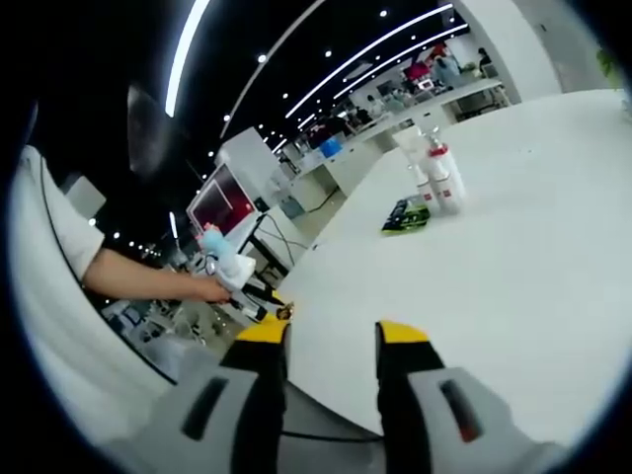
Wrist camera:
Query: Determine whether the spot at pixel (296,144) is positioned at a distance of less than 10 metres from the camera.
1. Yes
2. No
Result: 1
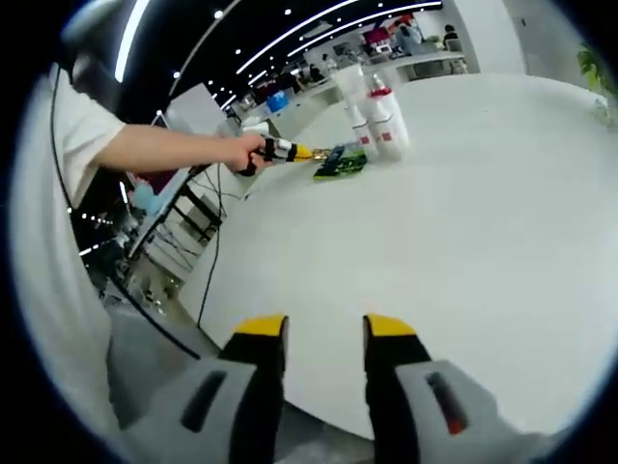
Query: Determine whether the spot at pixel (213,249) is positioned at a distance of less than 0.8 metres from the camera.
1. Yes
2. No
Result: 1
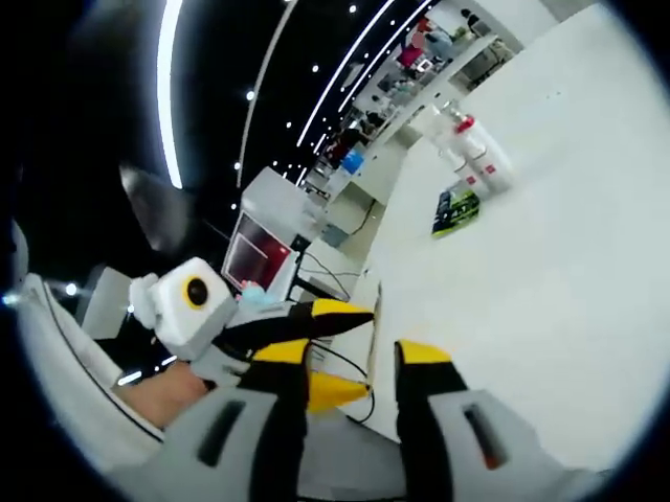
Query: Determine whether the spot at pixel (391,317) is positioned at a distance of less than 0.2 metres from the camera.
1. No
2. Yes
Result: 1
